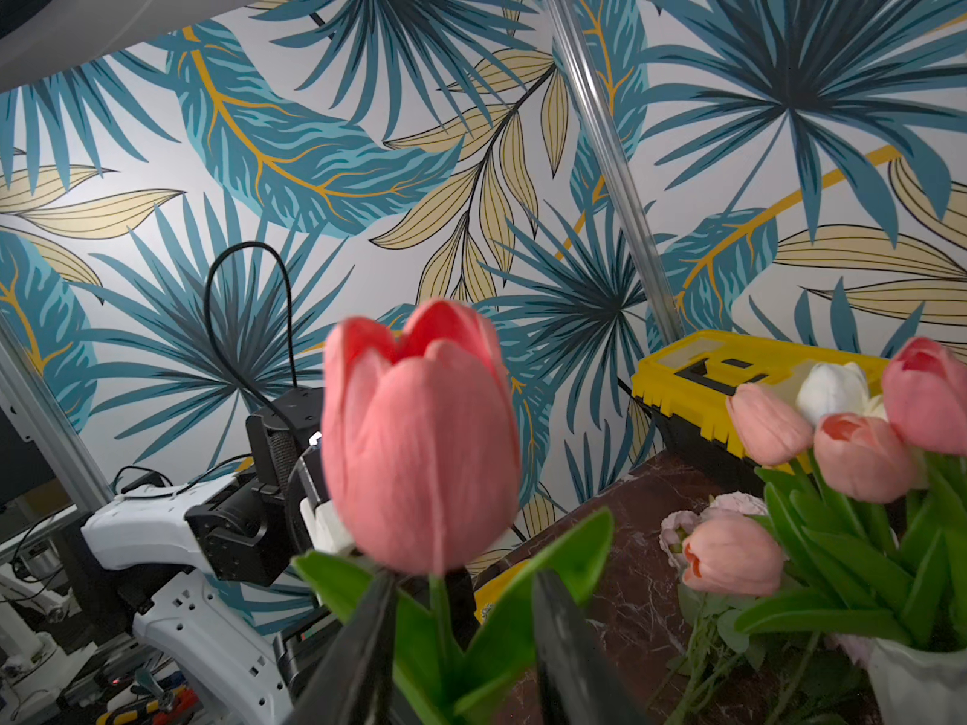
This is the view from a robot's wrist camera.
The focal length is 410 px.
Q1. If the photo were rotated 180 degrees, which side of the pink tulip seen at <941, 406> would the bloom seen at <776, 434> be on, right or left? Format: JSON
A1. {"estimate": "right"}

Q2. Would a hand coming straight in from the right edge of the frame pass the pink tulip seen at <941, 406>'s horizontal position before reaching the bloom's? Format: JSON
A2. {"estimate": "yes"}

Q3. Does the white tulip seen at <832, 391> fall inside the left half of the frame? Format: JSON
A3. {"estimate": "no"}

